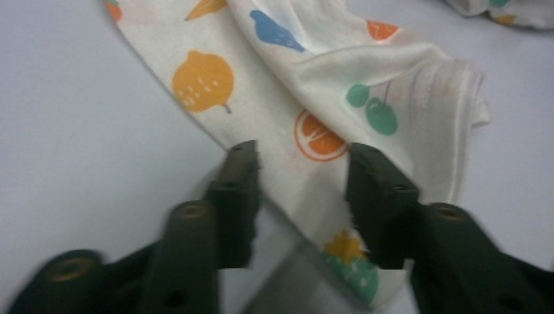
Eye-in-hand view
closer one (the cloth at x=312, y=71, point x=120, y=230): point x=120, y=230
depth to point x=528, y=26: 17.2 cm
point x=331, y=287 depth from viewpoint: 10.1 cm
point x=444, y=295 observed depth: 5.3 cm
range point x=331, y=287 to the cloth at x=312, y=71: 8.7 cm
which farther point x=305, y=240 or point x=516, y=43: point x=516, y=43
